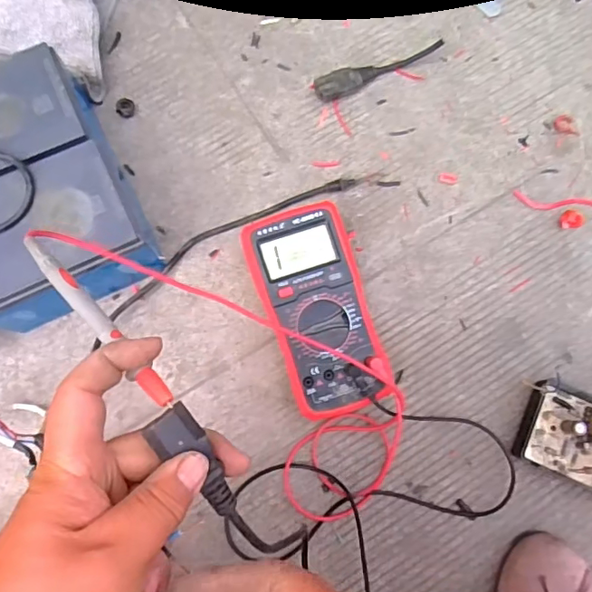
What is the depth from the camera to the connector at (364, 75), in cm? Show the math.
Opposite edges: (313, 91), (444, 43)
Physical span across the line of sight ≈ 14.5 cm
Apparent span = √((444 - 313)² + (91 - 43)²) = 140 px
Focal length ≈ 530 px
Depth = focal length · physical span / apparent span = 530 · 14.5 / 140 = 54.9 cm
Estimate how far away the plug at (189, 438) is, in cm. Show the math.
Opposite edges: (158, 416), (233, 513)
Physical span across the line of sight ≈ 5.8 cm
Apparent span = √((233 - 158)² + (513 - 416)²) = 123 px
Depth = focal length · physical span / apparent span = 530 · 5.8 / 123 = 25.0 cm
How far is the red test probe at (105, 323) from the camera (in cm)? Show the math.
Opposite edges: (24, 237), (171, 405)
Physical span across the line of sight ≈ 11.6 cm
Apparent span = √((171 - 24)² + (405 - 237)²) = 223 px
Depth = focal length · physical span / apparent span = 530 · 11.6 / 223 = 27.6 cm
